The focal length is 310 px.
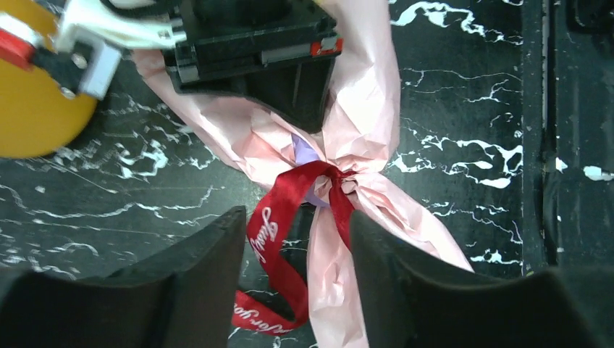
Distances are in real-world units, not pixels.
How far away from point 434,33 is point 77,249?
0.36 meters

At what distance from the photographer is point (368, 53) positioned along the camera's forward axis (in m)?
0.22

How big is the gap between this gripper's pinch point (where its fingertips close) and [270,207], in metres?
0.05

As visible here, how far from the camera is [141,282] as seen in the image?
6.1 cm

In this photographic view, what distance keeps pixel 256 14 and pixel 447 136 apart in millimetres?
193

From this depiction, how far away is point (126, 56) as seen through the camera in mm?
277

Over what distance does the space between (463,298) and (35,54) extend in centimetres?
19.3

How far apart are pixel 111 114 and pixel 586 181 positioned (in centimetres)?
42.0

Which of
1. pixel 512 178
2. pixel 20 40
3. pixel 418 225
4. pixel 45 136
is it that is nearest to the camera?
pixel 20 40

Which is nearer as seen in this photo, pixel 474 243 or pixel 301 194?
pixel 301 194

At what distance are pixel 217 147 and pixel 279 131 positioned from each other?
1.91 inches

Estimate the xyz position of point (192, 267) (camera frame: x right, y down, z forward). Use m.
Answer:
(-0.028, 0.023, 0.079)

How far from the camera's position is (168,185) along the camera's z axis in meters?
0.27

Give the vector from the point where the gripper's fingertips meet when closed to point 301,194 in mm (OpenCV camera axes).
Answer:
(3, -7, 34)

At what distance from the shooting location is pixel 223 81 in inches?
7.33

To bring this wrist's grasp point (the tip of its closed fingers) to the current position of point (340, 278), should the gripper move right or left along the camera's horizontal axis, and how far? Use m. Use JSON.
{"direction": "right", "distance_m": 0.031}

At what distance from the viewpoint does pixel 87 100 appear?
0.25 metres

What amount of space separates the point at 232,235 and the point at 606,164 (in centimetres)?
33.4

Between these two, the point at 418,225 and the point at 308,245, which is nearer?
the point at 418,225

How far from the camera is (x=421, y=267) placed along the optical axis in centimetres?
7.8

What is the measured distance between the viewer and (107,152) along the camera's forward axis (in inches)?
10.52

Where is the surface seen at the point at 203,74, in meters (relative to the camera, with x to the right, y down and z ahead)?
(-0.052, -0.055, 0.167)

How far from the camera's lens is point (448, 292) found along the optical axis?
0.05 m

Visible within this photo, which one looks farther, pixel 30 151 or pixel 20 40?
pixel 30 151

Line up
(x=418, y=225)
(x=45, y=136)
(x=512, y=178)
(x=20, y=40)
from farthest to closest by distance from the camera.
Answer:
(x=512, y=178) > (x=45, y=136) > (x=418, y=225) > (x=20, y=40)

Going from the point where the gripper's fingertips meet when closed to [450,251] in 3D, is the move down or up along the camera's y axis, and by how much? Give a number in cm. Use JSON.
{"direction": "down", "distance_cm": 3.4}

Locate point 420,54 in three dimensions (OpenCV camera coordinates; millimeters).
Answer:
(107, -111, 280)
